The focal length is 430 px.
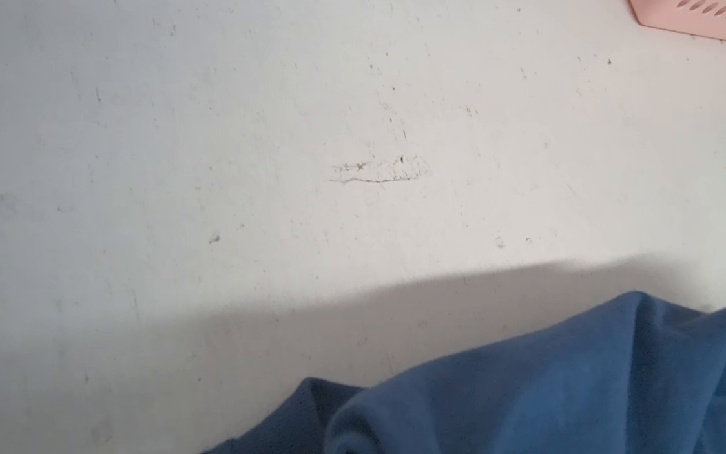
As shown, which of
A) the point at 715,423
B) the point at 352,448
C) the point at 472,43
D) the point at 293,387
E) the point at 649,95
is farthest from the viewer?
the point at 649,95

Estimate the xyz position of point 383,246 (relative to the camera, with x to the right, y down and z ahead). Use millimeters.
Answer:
(9, 7, 160)

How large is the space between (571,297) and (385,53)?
12.9 cm

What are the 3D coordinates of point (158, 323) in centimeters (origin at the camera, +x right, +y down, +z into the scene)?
(-5.7, 2.6, 12.7)

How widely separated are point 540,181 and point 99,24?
7.06 inches

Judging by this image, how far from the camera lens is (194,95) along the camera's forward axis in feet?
0.51

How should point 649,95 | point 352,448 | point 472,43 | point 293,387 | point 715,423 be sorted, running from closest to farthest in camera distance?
point 352,448, point 293,387, point 715,423, point 472,43, point 649,95

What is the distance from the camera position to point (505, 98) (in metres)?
0.21

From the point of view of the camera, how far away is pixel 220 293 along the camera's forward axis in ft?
0.45

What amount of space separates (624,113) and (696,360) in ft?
0.49

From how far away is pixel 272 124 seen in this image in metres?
0.16

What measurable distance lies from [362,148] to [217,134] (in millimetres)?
52

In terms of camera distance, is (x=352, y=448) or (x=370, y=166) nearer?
(x=352, y=448)

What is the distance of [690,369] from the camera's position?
5.72 inches

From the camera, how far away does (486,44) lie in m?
0.22

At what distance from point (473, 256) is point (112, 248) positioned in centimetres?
12.3

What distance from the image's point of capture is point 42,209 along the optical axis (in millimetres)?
129

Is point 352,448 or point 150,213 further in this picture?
point 150,213

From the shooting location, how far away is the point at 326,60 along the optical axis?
18.1 cm

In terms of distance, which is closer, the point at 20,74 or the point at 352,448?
the point at 352,448

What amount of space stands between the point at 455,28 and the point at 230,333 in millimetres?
170

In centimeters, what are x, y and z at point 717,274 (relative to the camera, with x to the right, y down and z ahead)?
(20.2, 2.5, 22.5)

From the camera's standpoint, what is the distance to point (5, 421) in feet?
0.36
